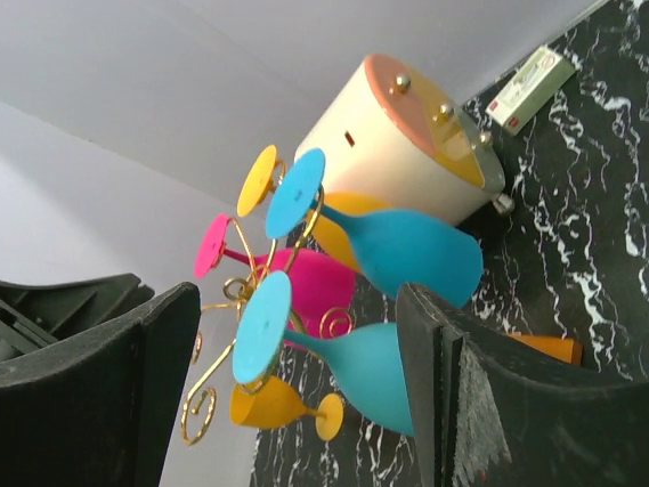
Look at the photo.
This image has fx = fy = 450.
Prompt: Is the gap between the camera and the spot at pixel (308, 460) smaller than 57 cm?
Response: no

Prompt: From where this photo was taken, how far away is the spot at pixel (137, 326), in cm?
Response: The depth is 9.8 cm.

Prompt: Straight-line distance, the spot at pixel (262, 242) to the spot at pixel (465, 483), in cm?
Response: Roughly 108.8 cm in a straight line.

